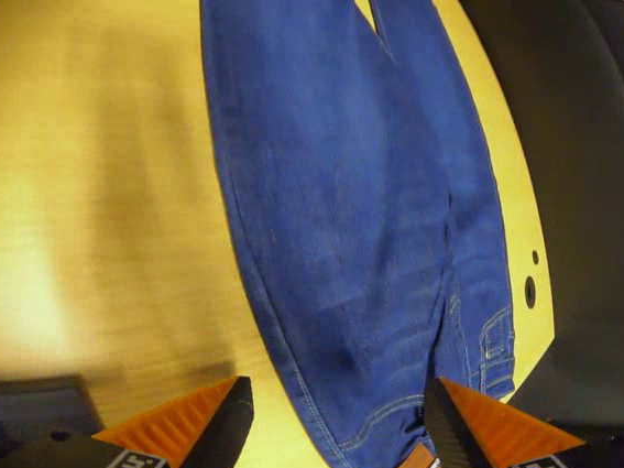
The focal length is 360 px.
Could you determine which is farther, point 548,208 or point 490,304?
point 548,208

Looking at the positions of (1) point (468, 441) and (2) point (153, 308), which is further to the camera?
(2) point (153, 308)

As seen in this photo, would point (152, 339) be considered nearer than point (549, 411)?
Yes

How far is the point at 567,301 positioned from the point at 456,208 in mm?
404

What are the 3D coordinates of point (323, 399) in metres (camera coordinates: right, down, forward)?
(0.004, 0.097, 0.164)

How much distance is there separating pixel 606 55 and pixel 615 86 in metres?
0.061

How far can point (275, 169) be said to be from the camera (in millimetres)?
176

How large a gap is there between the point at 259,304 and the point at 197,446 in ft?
0.273

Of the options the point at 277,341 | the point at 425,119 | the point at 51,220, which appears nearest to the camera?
the point at 51,220

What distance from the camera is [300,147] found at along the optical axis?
0.187 meters

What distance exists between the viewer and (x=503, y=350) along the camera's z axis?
331 mm

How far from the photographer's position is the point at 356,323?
0.185 m

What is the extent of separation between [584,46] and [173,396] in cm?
68.2

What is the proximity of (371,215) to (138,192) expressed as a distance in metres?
0.131

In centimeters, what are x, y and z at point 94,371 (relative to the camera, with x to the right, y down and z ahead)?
(-8.7, 6.1, 10.8)

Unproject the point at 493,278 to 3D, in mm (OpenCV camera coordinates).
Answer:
(191, 54, 333)

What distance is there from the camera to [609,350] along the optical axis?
39.7 centimetres

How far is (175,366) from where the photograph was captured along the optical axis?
130mm

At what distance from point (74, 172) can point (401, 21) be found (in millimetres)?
381

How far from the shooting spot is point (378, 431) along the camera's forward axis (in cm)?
18.2

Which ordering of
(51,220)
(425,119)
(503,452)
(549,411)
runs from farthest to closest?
(549,411) → (425,119) → (51,220) → (503,452)

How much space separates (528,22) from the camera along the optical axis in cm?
43.1

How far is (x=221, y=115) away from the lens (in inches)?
6.38
